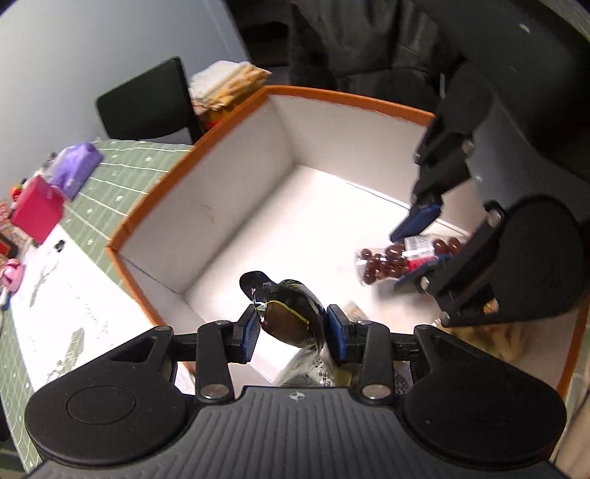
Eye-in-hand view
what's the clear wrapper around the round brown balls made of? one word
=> Plastic
please estimate depth for the shiny black snack packet at (291, 313)
(Unit: inches)
=> 5.2
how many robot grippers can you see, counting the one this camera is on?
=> There are two grippers in view.
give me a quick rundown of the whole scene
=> A white box with an orange-brown rim sits on a table with a green checked cloth, and there are a few packets inside it. Robot hardware is reaching into the box. Pink and purple items are off to the left, with a black chair and a dark garment in the background.
Say the depth of the purple pack at (74, 165). (Unit: inches)
=> 19.9
